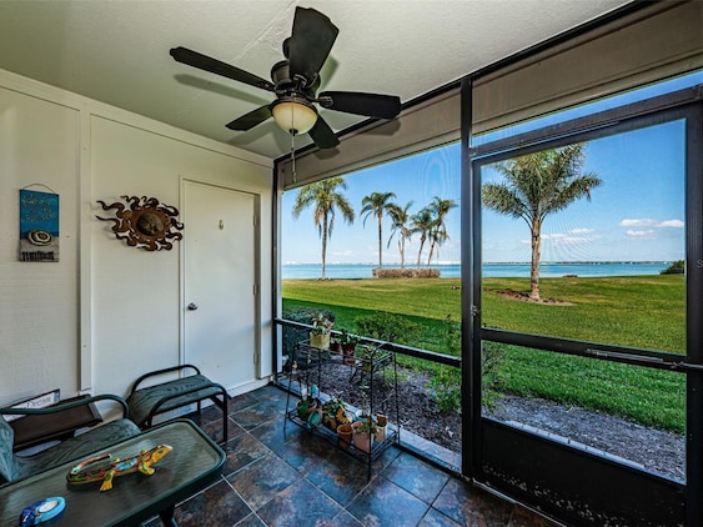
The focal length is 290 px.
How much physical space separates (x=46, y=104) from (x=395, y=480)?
11.3ft

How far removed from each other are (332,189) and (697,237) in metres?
3.35

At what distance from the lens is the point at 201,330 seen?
2752 millimetres

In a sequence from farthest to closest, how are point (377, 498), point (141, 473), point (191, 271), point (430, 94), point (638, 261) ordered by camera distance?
1. point (191, 271)
2. point (430, 94)
3. point (377, 498)
4. point (638, 261)
5. point (141, 473)

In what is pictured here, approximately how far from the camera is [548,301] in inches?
65.2

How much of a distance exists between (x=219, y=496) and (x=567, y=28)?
3273 mm

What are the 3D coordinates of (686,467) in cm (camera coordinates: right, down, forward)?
(149, 91, 134)

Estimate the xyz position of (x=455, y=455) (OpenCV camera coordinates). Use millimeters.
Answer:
(732, 1367, 2077)

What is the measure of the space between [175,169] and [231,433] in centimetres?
235

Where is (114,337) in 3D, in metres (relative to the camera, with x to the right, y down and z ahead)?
(-1.87, 0.58, 2.19)

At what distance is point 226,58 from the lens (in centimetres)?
170

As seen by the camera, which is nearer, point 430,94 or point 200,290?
point 430,94

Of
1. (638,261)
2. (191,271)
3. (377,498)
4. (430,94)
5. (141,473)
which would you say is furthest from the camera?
(191,271)

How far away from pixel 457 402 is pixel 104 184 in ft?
10.4

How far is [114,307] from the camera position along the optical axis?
2.20 meters

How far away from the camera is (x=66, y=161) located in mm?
1973

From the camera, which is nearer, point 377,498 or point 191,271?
point 377,498

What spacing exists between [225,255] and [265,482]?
2013 mm

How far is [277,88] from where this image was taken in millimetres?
1355

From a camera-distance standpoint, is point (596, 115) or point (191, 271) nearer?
point (596, 115)

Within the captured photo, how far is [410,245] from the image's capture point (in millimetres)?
2785

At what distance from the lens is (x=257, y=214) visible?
3.19 meters

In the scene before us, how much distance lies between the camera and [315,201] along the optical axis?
405 centimetres
